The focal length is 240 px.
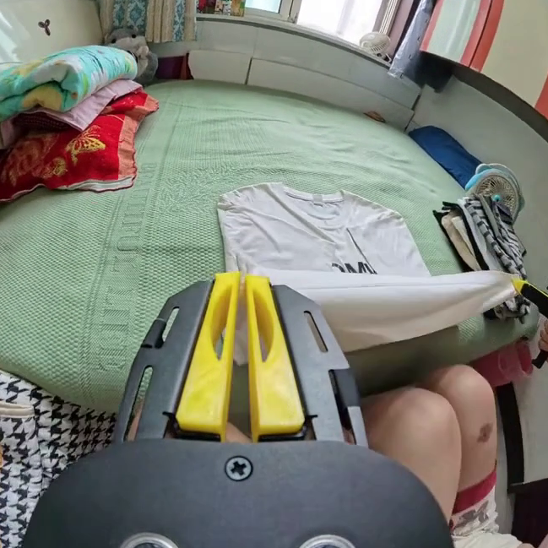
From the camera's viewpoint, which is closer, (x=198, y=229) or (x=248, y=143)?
(x=198, y=229)

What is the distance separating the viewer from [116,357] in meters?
0.249

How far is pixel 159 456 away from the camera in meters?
0.042

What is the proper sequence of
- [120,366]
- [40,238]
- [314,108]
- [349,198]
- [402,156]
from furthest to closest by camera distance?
[314,108], [402,156], [349,198], [40,238], [120,366]

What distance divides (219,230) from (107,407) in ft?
1.099

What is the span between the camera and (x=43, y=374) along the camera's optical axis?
0.637 feet

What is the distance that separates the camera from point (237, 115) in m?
0.785

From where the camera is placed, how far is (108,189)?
0.410 metres

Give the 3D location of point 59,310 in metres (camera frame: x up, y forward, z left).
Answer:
(-0.048, 0.243, 0.300)

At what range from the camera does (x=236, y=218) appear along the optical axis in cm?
43.1

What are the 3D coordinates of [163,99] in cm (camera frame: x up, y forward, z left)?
(78.1, 80.6, 45.4)

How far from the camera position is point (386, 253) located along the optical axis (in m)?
0.495

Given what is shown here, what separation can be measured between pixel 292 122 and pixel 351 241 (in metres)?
0.697

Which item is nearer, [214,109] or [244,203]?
[244,203]

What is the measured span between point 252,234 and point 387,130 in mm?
1439

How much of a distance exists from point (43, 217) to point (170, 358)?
0.513 metres

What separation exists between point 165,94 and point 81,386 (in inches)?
46.65

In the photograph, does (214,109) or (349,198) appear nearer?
(349,198)

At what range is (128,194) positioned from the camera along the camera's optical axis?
41.3 cm

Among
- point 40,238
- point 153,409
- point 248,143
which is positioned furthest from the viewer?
point 248,143

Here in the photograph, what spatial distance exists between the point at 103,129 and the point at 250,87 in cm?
106.0

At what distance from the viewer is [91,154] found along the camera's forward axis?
0.388 meters

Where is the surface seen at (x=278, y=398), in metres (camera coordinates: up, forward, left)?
(-0.038, 0.067, -0.002)
